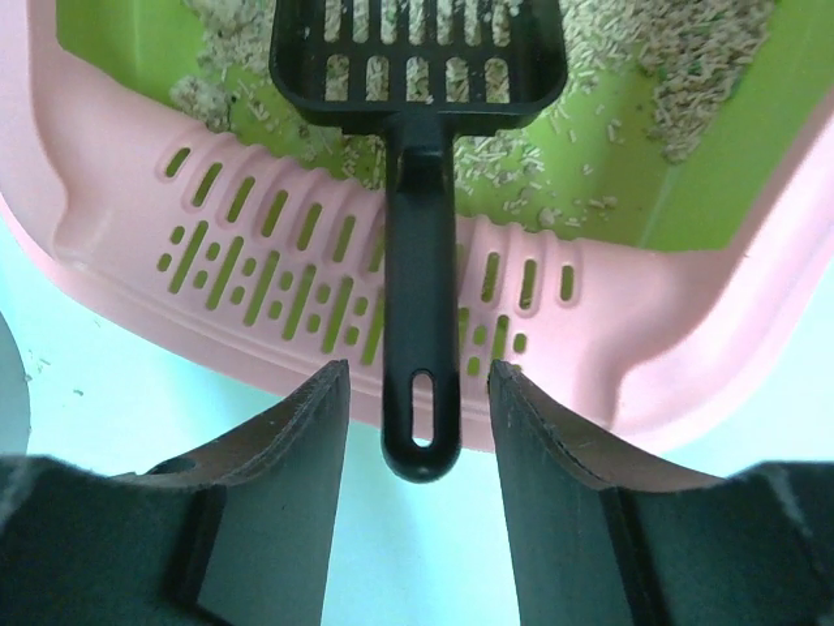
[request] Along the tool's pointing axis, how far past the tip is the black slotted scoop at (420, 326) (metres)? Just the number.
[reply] 0.009
